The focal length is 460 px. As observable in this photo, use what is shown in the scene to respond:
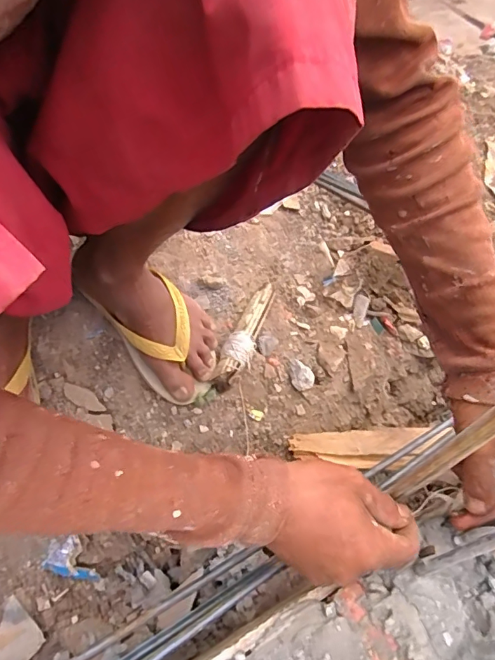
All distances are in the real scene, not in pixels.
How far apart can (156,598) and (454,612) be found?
0.334 meters

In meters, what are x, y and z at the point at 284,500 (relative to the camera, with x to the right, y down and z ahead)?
(0.024, 0.111, 0.300)

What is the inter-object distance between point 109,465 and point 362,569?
0.173 meters

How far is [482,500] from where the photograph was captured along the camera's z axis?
328mm

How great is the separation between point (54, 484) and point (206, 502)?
89mm

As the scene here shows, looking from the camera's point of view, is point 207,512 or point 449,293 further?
point 449,293

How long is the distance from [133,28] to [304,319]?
48.1 centimetres

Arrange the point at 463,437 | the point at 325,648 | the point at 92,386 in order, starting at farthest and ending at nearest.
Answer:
the point at 92,386
the point at 325,648
the point at 463,437

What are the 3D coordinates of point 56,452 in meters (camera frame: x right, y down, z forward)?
(-0.108, 0.069, 0.260)

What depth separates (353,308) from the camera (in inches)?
25.70

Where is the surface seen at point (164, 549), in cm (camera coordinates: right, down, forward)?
(-10.2, 26.8, 56.1)

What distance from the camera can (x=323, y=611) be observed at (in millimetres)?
320

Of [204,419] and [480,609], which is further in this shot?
[204,419]

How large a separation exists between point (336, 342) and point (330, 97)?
0.493 meters

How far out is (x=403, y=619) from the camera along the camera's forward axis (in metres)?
0.316

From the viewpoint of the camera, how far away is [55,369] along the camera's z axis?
1.764 feet

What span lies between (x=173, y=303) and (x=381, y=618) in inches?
14.59

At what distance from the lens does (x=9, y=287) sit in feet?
0.482

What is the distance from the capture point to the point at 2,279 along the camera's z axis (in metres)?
0.146

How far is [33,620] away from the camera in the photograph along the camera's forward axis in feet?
1.628

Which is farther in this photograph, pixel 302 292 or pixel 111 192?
pixel 302 292

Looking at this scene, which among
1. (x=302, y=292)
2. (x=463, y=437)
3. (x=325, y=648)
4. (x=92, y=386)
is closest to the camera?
(x=463, y=437)

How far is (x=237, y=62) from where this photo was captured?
174 mm
